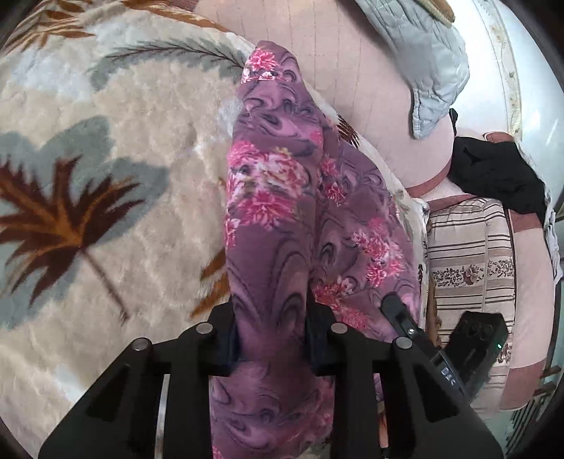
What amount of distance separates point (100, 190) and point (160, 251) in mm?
68

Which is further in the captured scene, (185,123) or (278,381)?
(185,123)

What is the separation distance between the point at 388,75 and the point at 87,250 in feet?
1.461

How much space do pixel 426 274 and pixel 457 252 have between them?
0.408 feet

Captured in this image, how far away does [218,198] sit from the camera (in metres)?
0.180

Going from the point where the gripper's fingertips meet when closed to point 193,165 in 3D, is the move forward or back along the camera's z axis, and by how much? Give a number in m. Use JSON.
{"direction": "forward", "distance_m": 0.040}

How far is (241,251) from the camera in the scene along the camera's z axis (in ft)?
0.308

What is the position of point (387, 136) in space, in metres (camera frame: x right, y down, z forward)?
(0.248, -0.204, 0.389)

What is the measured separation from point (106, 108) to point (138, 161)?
0.062 m

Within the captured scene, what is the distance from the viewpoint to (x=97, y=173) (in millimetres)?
120

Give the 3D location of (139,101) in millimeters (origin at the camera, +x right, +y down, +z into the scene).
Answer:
(-117, -114, 139)

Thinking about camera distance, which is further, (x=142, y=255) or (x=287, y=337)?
(x=142, y=255)

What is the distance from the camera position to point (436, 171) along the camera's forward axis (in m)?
0.437

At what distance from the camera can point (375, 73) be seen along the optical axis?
10.31 inches

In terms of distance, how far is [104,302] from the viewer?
0.110 metres

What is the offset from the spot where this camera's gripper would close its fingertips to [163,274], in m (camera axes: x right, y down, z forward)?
(-0.079, -0.003, 0.012)

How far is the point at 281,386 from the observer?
0.083 m

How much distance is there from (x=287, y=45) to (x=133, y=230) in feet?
1.083

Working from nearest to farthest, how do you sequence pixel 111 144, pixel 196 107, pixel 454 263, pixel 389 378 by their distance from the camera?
1. pixel 389 378
2. pixel 111 144
3. pixel 196 107
4. pixel 454 263

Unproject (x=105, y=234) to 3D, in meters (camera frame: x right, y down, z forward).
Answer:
(-0.119, 0.002, 0.121)

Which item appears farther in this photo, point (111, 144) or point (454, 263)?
point (454, 263)

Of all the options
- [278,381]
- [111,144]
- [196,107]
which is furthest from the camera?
[196,107]

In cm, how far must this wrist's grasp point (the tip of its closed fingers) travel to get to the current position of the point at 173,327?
8.2

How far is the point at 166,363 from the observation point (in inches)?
2.54

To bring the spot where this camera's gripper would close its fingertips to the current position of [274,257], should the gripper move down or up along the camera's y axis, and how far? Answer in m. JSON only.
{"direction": "up", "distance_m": 0.023}

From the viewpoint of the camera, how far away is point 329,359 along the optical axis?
7.0 cm

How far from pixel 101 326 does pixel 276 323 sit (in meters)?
0.124
